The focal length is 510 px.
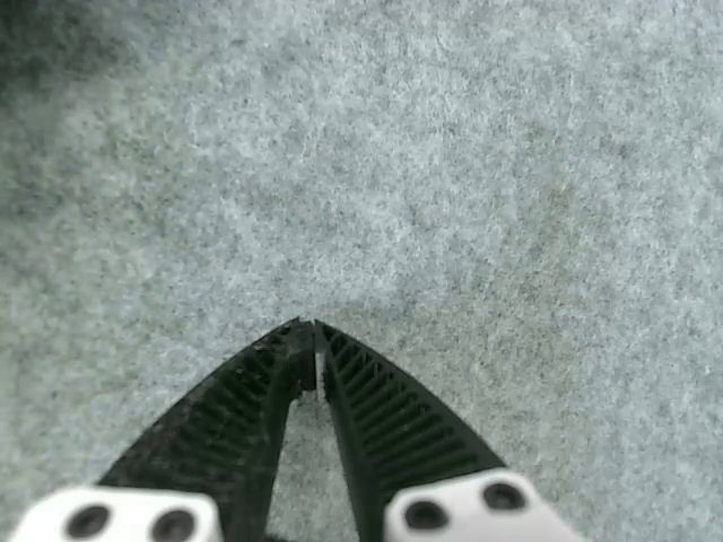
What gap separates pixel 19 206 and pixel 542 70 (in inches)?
6.70

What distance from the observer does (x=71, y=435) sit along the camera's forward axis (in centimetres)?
14.6

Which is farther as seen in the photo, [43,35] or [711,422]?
[711,422]

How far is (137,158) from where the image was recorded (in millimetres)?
152

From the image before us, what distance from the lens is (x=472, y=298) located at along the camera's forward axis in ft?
0.552

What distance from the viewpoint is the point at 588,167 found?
0.178m

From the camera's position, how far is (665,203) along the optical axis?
0.182 metres

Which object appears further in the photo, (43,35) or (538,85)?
(538,85)

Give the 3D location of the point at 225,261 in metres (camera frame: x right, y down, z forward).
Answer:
(-0.039, -0.001, 0.155)

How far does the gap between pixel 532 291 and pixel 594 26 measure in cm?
9.7

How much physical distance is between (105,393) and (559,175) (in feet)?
0.523

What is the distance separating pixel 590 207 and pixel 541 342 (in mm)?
50

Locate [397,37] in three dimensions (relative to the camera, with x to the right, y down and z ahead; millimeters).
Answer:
(13, -74, 168)

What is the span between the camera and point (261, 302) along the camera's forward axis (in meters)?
0.157

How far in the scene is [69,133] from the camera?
14.9cm

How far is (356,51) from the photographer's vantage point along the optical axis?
165 millimetres

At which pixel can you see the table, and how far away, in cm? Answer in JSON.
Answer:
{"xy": [508, 169], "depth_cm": 17.3}

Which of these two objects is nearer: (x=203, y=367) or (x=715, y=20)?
(x=203, y=367)
